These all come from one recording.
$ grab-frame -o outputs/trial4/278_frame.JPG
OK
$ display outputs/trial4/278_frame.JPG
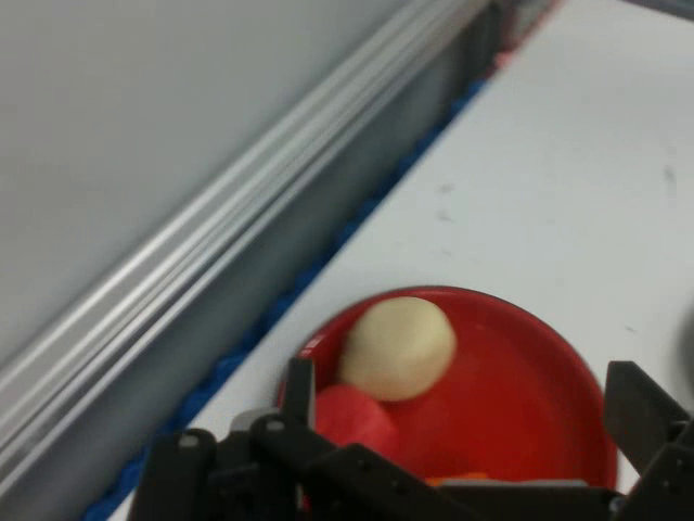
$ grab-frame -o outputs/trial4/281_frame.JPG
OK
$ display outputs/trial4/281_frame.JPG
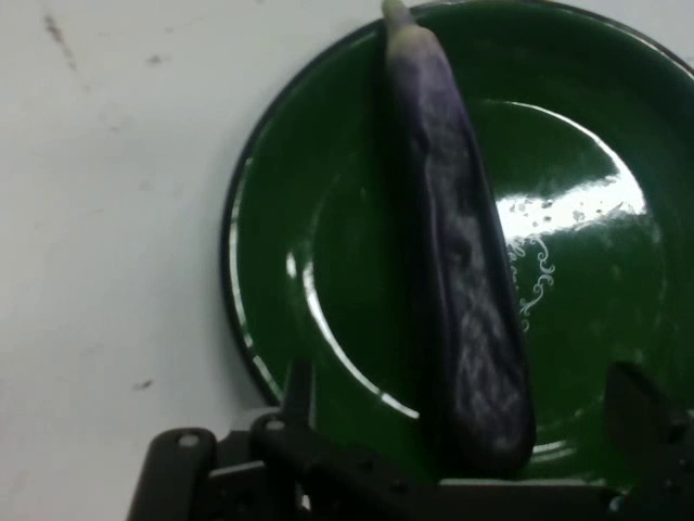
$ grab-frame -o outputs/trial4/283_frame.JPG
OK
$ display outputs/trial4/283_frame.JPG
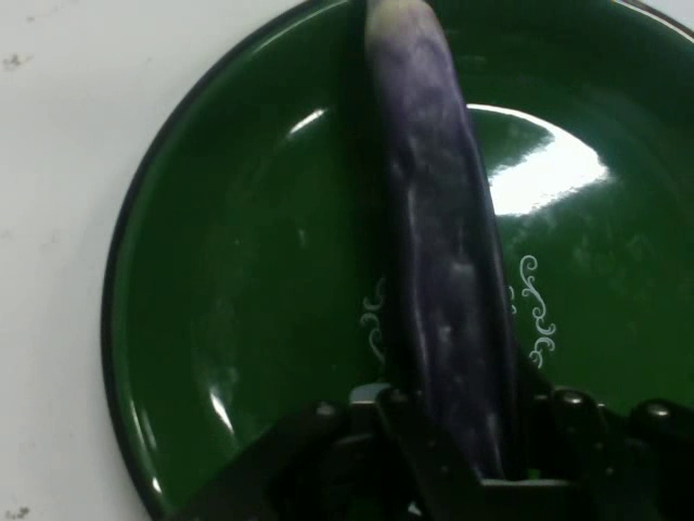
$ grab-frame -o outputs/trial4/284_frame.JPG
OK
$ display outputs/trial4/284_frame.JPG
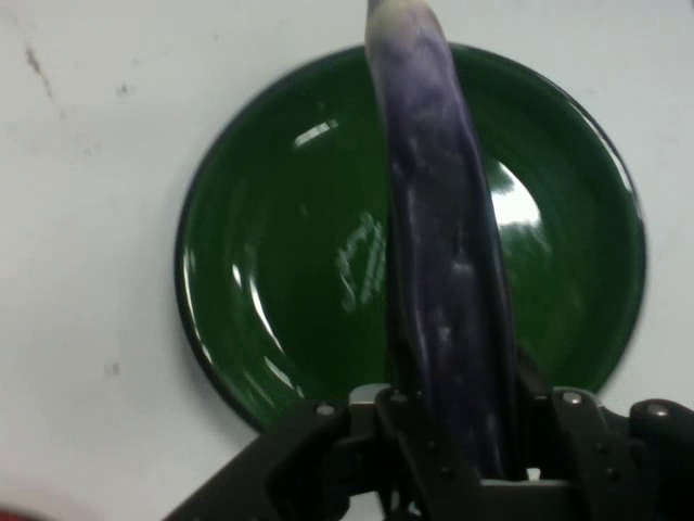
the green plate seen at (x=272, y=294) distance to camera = 33.9 cm
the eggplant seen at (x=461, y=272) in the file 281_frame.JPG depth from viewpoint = 25.4 cm
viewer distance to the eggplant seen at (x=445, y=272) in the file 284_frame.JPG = 15.9 cm
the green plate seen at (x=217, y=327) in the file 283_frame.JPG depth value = 21.8 cm
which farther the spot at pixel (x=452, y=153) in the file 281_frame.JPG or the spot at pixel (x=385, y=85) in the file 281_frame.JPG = The spot at pixel (x=385, y=85) in the file 281_frame.JPG
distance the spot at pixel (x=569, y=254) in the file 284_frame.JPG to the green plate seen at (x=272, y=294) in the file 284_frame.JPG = 15.4 cm
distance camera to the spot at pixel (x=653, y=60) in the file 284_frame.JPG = 37.0 cm
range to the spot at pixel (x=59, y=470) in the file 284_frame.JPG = 32.9 cm
